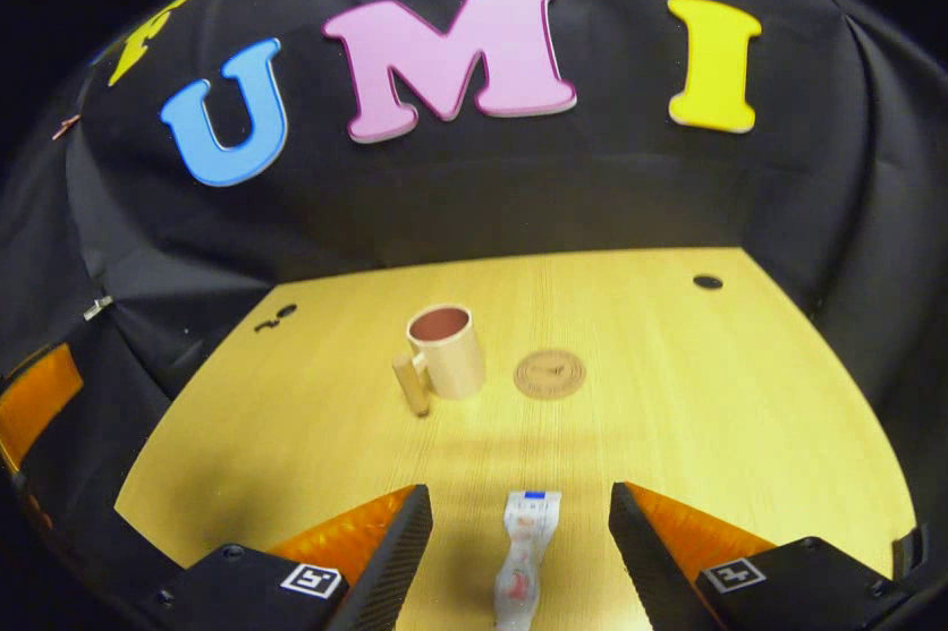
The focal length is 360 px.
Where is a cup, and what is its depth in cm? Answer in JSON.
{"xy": [447, 354], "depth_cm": 39.8}
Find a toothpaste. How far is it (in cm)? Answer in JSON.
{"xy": [524, 561], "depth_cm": 25.0}
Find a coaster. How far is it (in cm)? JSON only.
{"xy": [549, 373], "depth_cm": 44.7}
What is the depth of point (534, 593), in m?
0.22
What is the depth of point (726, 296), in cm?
50.6
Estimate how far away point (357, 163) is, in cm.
52.8
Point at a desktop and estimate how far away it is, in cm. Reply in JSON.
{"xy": [739, 424], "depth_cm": 32.0}
